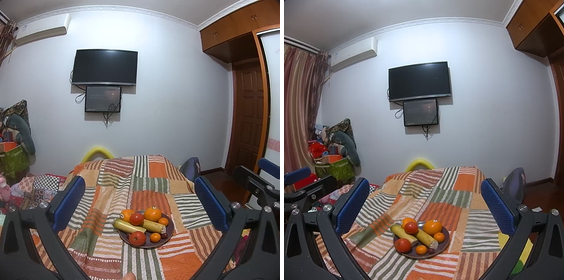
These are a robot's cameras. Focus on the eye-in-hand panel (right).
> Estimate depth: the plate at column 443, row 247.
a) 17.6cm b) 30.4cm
b) 30.4cm
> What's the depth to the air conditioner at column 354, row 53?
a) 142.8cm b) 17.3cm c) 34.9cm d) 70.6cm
a) 142.8cm
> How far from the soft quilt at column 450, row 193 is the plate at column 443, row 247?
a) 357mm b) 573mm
a) 357mm
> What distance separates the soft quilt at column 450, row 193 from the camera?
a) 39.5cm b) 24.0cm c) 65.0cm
c) 65.0cm
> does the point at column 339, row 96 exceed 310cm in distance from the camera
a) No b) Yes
a) No
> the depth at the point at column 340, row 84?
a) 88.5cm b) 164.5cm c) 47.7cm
b) 164.5cm
